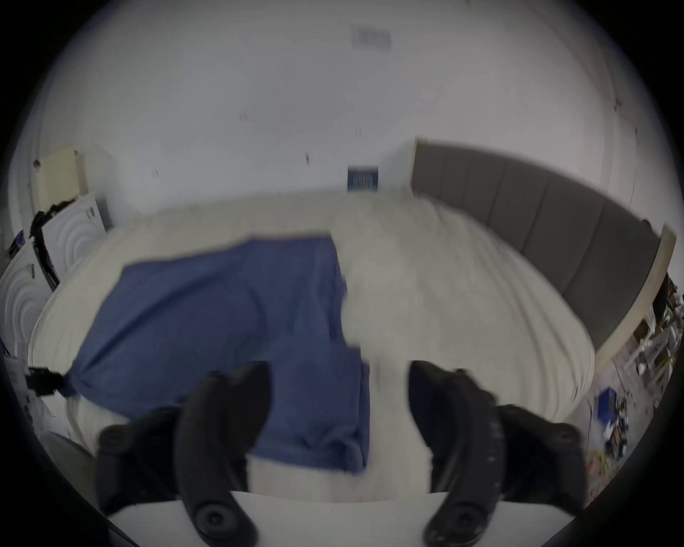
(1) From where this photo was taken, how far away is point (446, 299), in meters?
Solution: 0.347
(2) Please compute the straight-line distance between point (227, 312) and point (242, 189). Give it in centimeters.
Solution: 95.1
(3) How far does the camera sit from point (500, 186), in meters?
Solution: 0.441
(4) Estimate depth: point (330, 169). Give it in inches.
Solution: 40.4
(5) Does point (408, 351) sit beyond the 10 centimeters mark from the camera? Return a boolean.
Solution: true
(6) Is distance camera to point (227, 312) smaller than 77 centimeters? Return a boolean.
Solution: true
